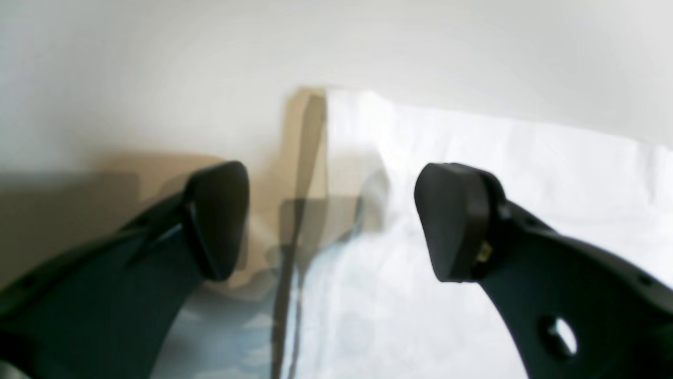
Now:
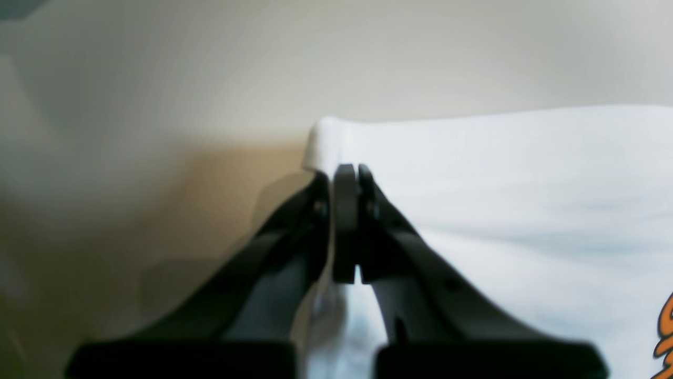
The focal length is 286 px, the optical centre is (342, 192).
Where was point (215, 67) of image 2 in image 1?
out of view
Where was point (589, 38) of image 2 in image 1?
[653, 31]
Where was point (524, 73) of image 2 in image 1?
[586, 55]
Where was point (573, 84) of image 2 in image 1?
[627, 83]
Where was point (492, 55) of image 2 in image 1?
[560, 19]
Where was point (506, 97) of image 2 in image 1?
[561, 81]
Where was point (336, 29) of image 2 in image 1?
out of view
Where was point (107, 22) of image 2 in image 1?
out of view
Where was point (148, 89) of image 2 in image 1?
out of view
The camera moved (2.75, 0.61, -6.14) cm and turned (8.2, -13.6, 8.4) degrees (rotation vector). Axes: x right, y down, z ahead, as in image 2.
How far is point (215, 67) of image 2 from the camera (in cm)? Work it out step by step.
Same point in image 1: out of view, so can't triangulate
Estimated depth ≈ 18.4 cm
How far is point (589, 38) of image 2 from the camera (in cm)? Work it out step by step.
Same point in image 1: (653, 31)
Lens distortion: too large to triangulate
Estimated depth ≈ 18.2 cm
